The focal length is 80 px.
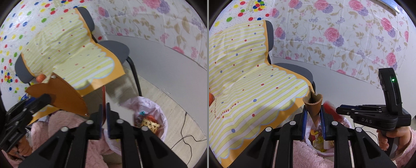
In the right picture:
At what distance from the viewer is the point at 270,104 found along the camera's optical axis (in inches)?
8.68

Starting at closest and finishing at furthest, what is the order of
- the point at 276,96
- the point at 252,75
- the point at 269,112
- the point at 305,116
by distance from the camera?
the point at 305,116, the point at 269,112, the point at 276,96, the point at 252,75

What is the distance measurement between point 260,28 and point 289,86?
17.97 inches

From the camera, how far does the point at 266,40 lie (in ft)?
1.279

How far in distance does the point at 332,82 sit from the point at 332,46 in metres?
0.309

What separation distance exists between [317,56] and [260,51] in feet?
1.388

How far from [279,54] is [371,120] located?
86.5cm

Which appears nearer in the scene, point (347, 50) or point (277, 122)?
point (277, 122)

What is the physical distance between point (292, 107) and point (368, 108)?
228mm

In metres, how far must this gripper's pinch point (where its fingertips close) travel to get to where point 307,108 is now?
0.034

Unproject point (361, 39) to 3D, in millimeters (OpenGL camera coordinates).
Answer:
(329, 333, -396)

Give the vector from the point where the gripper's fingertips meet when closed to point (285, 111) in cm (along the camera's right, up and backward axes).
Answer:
(-8.8, -3.9, -10.4)

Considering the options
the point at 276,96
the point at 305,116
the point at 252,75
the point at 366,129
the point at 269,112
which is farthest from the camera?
the point at 366,129

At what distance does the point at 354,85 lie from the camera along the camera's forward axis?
60.2 centimetres

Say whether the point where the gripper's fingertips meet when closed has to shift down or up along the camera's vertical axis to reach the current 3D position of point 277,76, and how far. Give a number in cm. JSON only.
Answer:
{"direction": "up", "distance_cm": 9.1}

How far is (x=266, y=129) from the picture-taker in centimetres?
6.3

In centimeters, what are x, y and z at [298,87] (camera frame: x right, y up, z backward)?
(-5.6, 0.4, -30.6)

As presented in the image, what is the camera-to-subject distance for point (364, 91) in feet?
1.953

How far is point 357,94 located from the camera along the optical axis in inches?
25.02

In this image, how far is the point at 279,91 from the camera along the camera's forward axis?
274mm

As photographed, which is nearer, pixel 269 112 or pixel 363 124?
pixel 363 124

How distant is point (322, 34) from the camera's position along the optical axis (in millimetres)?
483

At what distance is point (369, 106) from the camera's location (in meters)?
0.159

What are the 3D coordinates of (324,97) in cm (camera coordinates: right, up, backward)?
(11.9, -10.0, -80.9)

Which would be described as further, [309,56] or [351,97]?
[351,97]

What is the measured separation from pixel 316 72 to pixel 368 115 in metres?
0.616

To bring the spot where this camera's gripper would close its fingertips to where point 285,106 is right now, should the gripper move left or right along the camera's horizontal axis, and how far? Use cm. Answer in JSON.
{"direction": "left", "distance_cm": 8.9}
